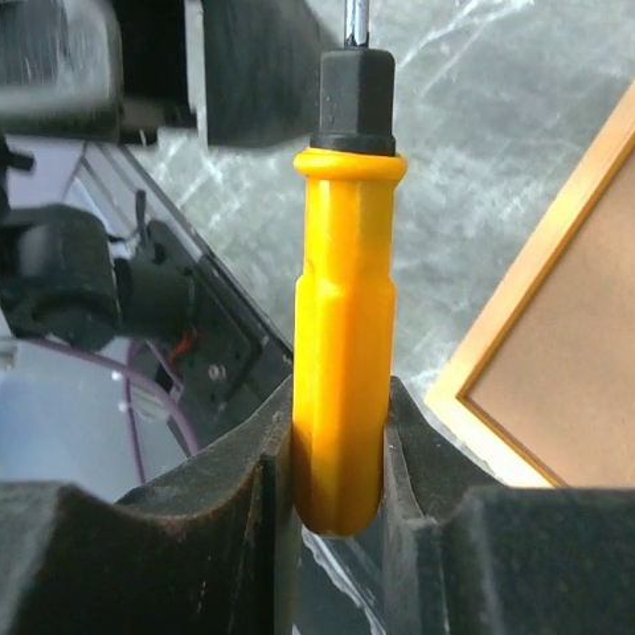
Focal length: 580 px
**What's the camera's distance to the screwdriver at <344, 318>? Round it.**
10 centimeters

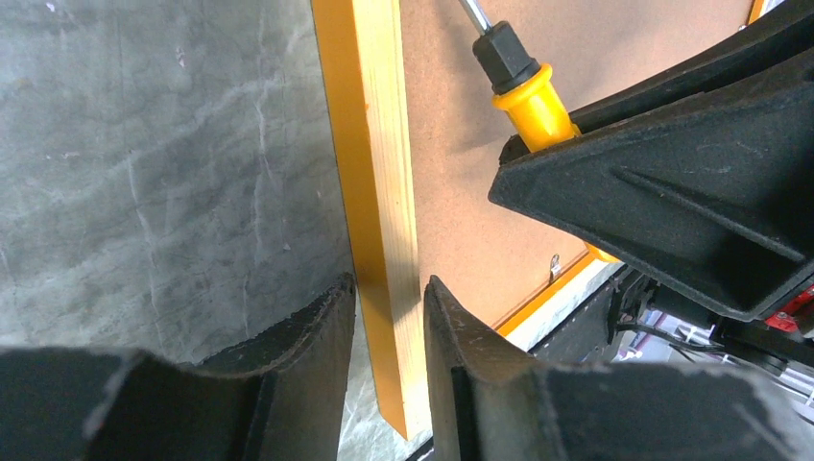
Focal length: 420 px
**What's the camera's distance to the metal retaining clip at <554, 267>? Round it.**
26 centimeters

